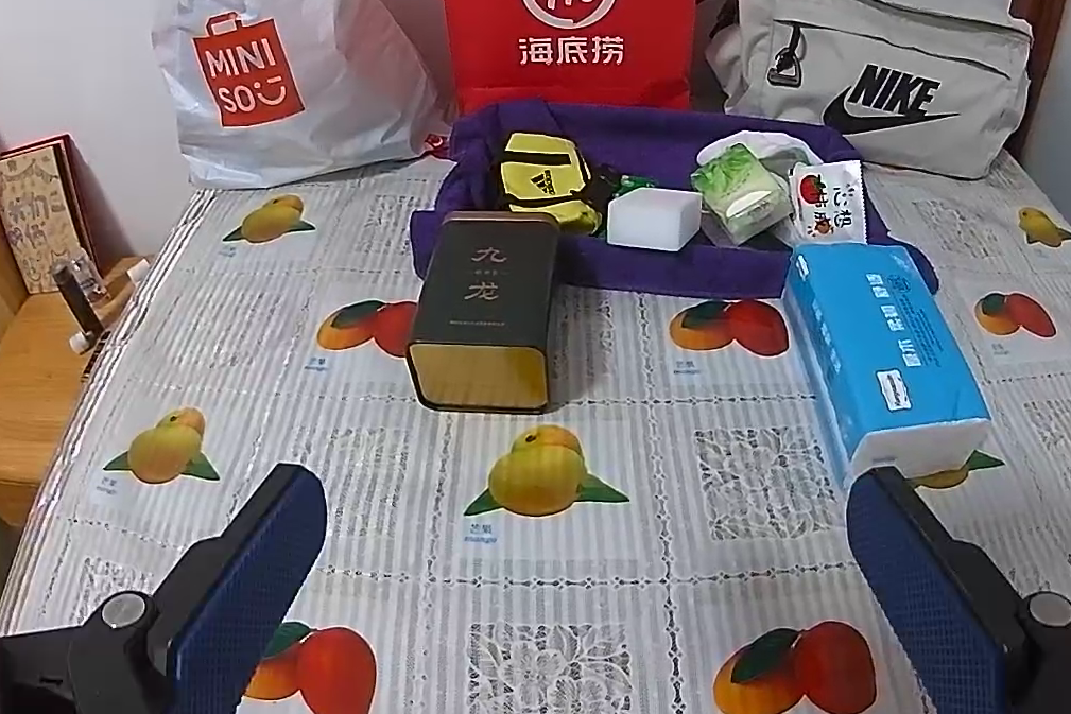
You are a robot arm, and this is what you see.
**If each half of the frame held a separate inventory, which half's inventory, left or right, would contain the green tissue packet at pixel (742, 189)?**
Right.

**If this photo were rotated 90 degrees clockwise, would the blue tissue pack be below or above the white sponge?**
Below.

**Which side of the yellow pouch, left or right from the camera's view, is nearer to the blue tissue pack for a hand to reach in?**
Right.

